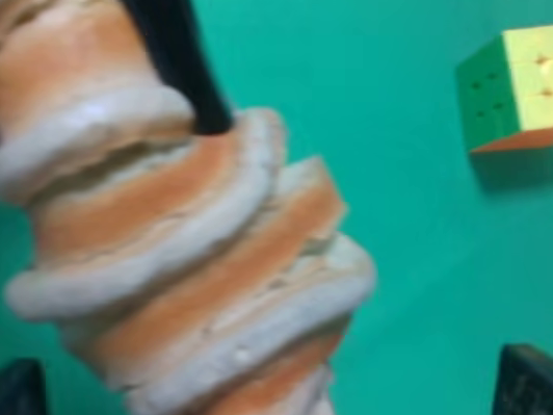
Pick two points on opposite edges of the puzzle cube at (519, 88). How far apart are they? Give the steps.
Real size: about 7.4 cm
Opposite edges: (515, 29), (524, 148)
Apparent size = sqrt((524 - 515)^2 + (148 - 29)^2) = 119 px
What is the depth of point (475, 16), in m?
0.412
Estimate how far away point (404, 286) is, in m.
0.384
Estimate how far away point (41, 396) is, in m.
0.113
